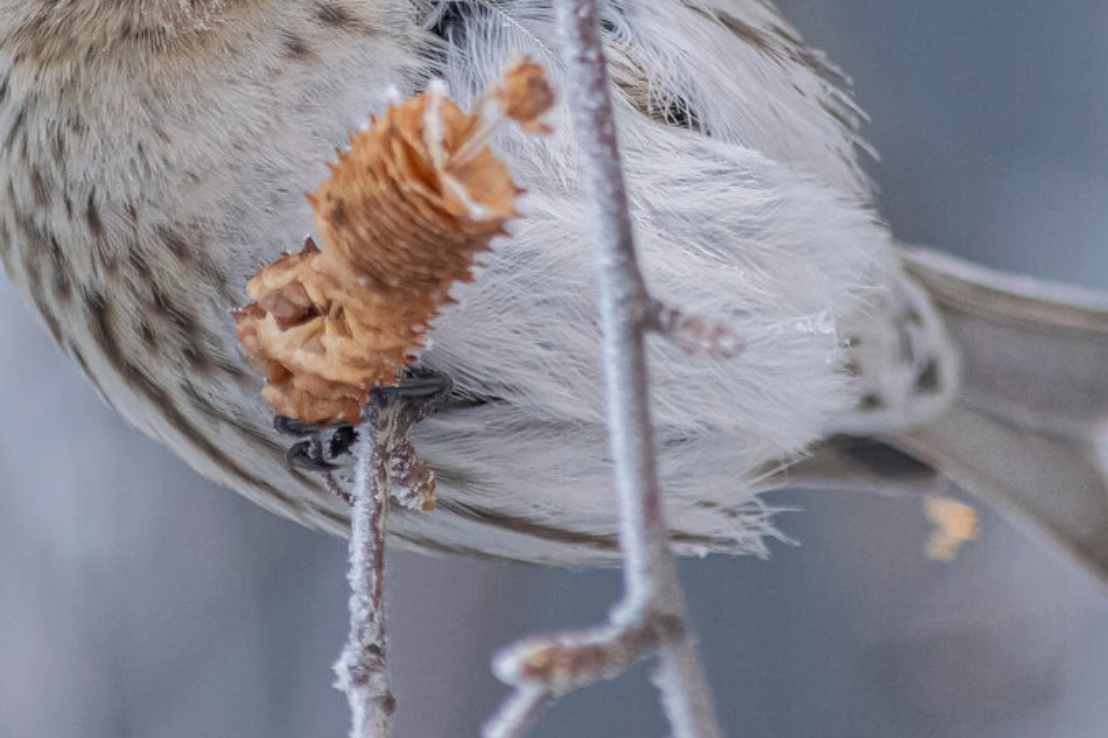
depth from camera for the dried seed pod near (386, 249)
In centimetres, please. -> 14.5 centimetres
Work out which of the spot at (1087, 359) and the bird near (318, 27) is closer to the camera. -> the bird near (318, 27)
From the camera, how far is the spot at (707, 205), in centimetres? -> 19.0 centimetres
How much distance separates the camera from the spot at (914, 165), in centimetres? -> 23.9 centimetres
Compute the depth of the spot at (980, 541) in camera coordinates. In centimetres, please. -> 24.9 centimetres
